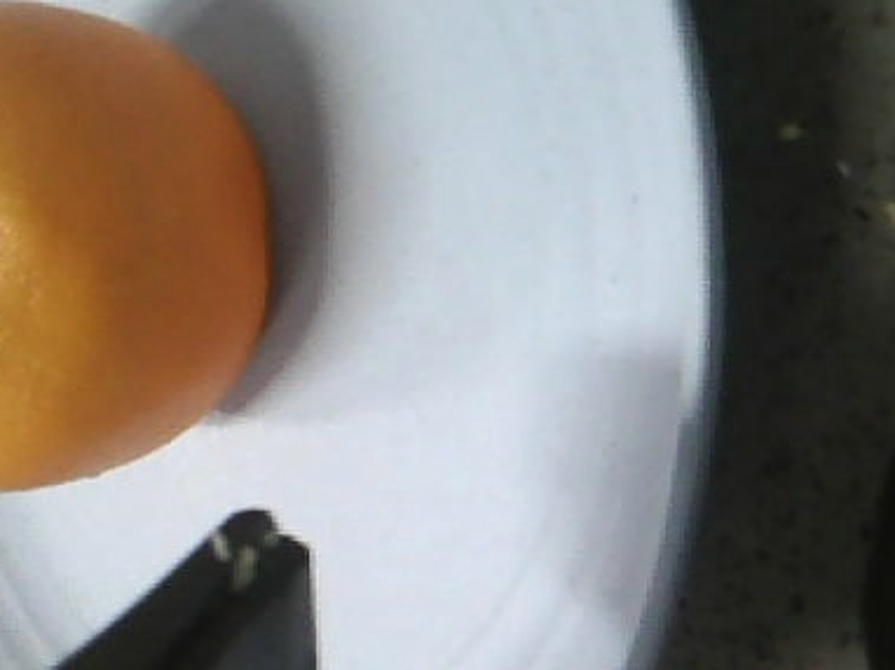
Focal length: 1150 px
required lateral move for the orange located at x=41, y=204 = Left
viewer distance to the orange located at x=41, y=204 = 0.150 meters
